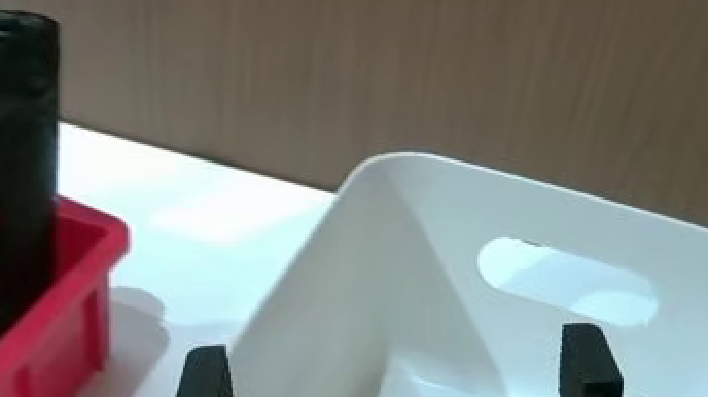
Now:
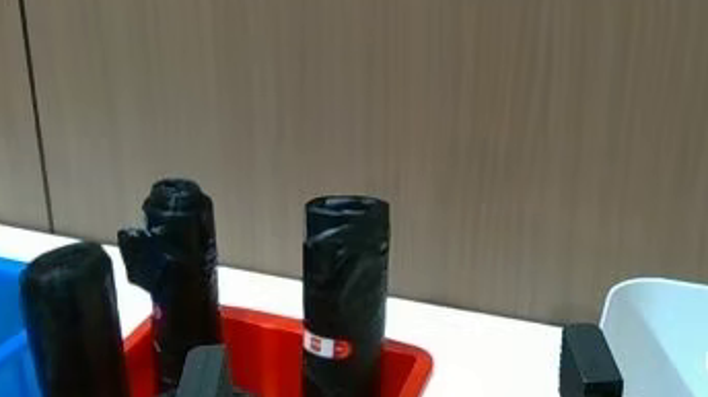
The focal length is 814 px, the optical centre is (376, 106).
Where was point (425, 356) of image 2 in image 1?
[120, 228]
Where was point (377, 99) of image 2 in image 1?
out of view
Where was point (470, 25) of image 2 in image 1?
out of view
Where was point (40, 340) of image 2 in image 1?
out of view
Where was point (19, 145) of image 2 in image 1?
out of view
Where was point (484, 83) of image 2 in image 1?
out of view
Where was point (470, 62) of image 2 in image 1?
out of view
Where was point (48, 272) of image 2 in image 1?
out of view
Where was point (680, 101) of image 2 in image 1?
out of view
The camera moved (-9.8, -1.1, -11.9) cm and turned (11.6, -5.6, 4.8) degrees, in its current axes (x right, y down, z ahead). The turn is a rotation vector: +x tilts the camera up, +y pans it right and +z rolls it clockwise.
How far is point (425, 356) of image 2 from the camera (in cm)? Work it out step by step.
Same point in image 1: (120, 228)
Lens distortion: small
Without the rotation = (120, 228) rotated by (-11.6, 5.6, -4.8) degrees = (212, 417)
Shift in x = 212 - 425 = -213 px
Pixels from centre = 212 - 376 = -164 px
Depth = (focal length * move right - pixels from centre * move ahead) / shift = (814 * (-9.8) - (-164) * (-11.9)) / (-213) = (-7977.2 - 1951.6) / (-213) = -9928.8 / (-213) = 46.6 cm
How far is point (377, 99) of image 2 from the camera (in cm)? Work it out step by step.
Same point in image 1: out of view, so can't triangulate
Depth by eye: about 61.7 cm
